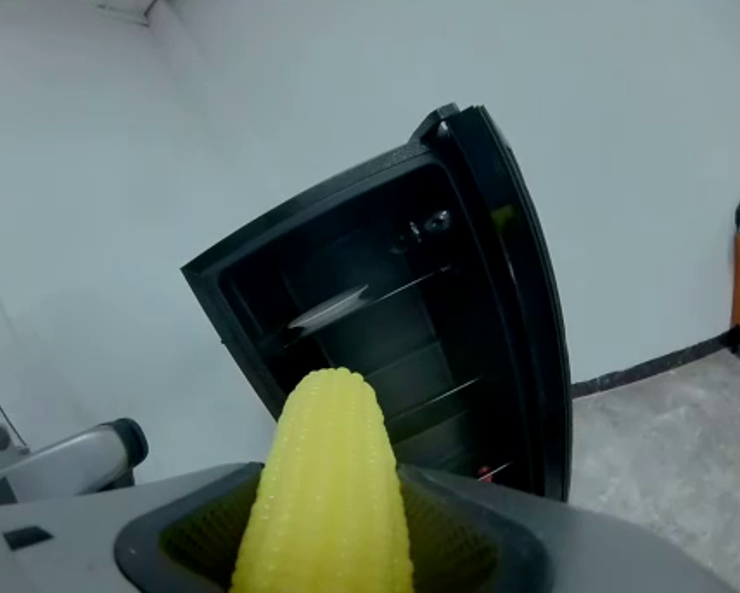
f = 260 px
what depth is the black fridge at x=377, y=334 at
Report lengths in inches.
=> 25 inches.
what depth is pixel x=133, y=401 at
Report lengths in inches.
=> 16 inches.
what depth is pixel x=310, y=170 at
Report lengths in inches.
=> 37 inches.
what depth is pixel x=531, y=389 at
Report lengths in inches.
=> 14 inches.
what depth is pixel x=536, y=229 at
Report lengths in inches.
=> 11 inches.
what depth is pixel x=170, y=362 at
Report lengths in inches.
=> 21 inches.
